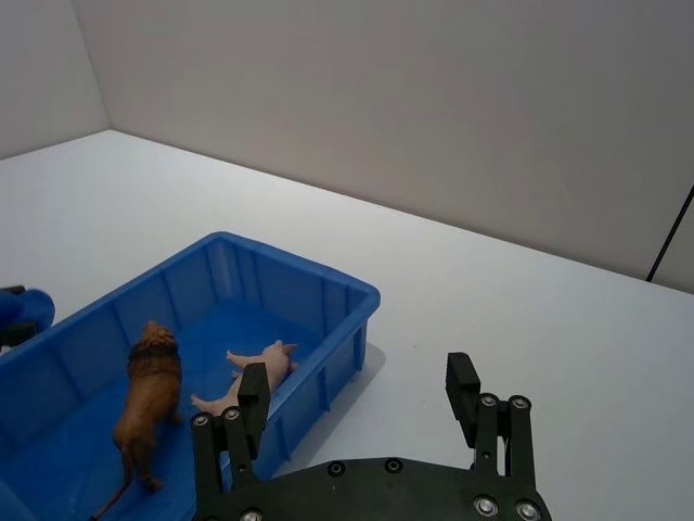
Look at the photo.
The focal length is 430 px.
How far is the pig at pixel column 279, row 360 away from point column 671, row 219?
40.2 cm.

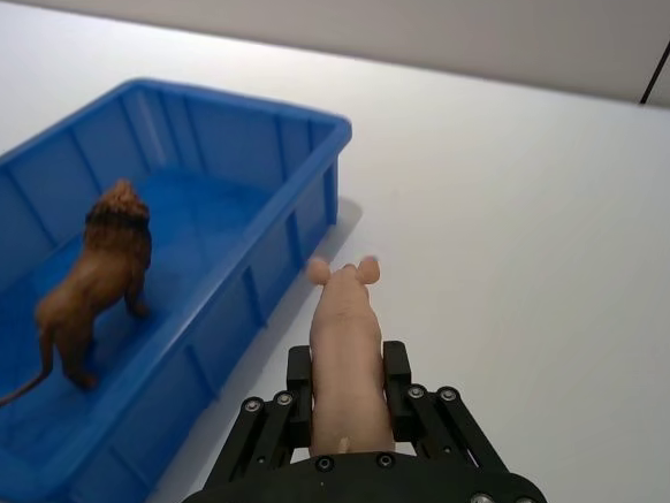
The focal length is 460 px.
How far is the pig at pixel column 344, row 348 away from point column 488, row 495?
7.0 cm.

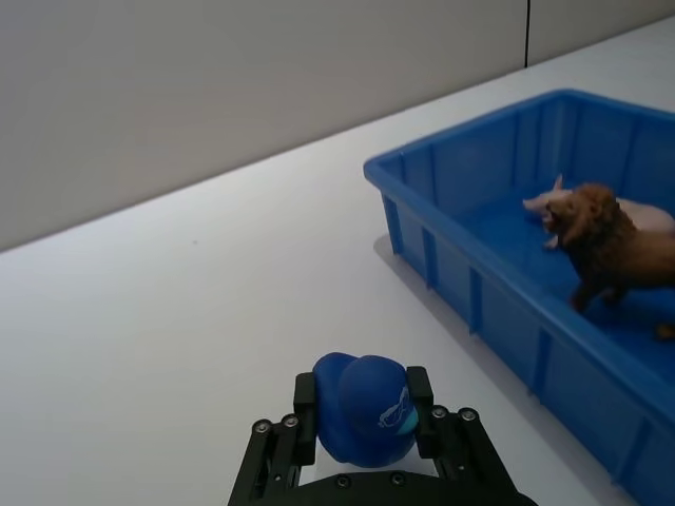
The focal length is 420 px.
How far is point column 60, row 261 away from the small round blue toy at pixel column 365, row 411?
36.5 cm.

